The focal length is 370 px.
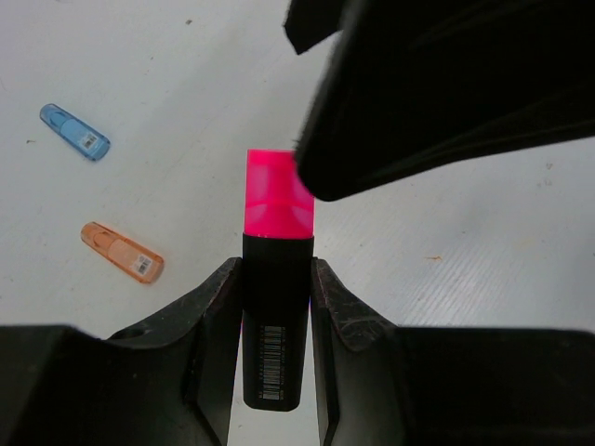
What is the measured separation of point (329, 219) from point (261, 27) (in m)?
0.217

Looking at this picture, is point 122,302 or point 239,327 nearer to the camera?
point 239,327

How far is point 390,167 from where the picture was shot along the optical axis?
0.072m

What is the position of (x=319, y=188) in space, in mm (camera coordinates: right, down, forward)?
(6, -8, 77)

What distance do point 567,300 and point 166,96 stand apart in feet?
1.321

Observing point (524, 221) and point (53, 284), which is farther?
point (53, 284)

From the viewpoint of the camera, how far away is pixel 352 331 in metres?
0.075

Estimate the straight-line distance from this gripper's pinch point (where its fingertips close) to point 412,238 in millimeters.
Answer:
195

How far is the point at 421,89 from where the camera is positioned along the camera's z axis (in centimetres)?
6.1

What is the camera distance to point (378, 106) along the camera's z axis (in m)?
0.064

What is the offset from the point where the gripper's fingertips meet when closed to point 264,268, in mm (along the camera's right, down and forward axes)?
(-4, -1, -14)

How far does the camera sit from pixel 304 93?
1.156 feet

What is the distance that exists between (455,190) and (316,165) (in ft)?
0.918

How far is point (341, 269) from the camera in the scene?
311 millimetres

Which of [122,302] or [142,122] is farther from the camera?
[142,122]

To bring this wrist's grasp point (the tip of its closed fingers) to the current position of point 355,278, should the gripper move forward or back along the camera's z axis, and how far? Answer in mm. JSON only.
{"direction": "forward", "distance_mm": 158}

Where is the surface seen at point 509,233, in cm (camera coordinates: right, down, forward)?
(18.3, 0.6, 30.4)

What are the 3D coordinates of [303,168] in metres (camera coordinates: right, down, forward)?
(0.003, -0.012, 0.076)

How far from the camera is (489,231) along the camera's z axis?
1.003 feet

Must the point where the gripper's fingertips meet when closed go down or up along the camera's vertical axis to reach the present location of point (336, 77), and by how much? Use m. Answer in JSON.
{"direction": "up", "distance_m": 0.043}

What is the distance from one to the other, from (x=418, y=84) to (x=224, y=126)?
12.31 inches

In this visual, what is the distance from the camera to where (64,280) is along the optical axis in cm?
33.3

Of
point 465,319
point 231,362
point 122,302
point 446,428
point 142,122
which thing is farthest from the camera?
point 142,122

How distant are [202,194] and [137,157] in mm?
79

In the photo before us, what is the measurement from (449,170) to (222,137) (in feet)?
0.691

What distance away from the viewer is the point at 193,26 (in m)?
0.383

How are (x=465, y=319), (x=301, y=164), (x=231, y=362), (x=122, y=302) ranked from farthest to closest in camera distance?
(x=122, y=302), (x=465, y=319), (x=231, y=362), (x=301, y=164)
